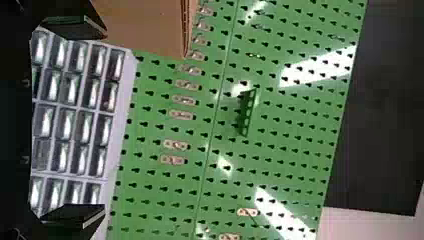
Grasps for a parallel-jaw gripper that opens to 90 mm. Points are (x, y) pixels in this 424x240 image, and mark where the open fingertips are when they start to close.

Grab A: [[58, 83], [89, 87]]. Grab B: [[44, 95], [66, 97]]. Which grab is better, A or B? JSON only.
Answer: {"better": "A", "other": "finger_hits_object"}

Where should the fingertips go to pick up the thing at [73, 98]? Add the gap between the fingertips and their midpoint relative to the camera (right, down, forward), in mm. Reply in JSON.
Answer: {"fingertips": [[62, 87], [82, 91]], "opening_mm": 45, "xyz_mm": [-328, -76, 500]}

